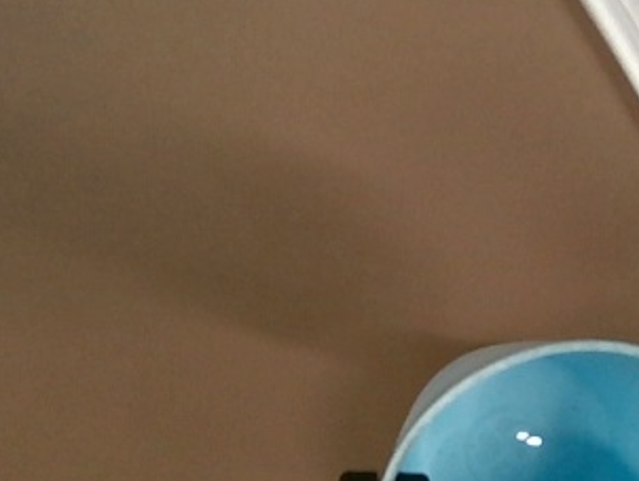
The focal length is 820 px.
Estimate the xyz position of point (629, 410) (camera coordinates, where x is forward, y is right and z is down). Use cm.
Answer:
(18.1, 7.1, 3.9)

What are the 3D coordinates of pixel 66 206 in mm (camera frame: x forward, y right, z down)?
(262, -76, -10)

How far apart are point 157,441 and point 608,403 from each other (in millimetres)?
148

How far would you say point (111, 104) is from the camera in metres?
0.254

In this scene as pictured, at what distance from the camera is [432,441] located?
0.663 feet

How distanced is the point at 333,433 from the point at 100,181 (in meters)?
0.106

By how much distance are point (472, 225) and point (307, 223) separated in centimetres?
5.0

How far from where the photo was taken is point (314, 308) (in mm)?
257

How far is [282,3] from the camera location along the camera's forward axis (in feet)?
0.790

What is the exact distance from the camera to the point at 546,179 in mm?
238

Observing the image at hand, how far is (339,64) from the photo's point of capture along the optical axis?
0.241m

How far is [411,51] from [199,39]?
2.45 inches

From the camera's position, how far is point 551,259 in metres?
0.242

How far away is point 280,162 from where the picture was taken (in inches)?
9.84

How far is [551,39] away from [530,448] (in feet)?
0.373

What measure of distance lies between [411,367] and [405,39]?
0.099m

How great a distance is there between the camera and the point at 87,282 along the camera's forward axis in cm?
26.6

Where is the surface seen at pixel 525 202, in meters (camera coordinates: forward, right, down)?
(0.240, 0.062, -0.011)
